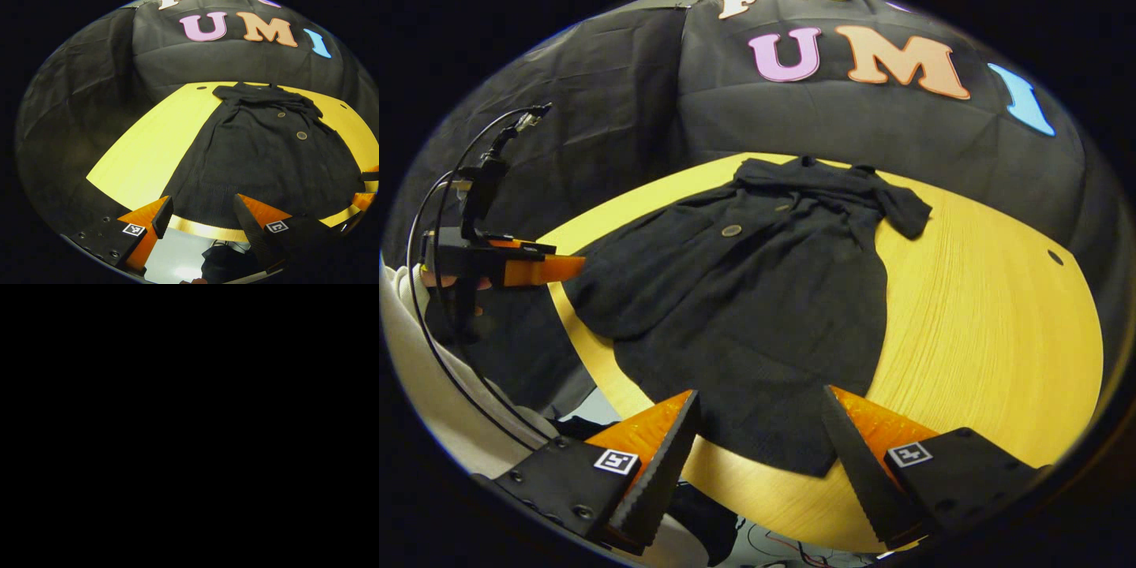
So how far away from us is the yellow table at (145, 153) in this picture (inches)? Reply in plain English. The depth is 9.9 inches.
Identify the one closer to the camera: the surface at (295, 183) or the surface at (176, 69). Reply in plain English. The surface at (295, 183) is closer.
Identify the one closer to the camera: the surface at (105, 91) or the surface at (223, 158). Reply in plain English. Closer: the surface at (223, 158)
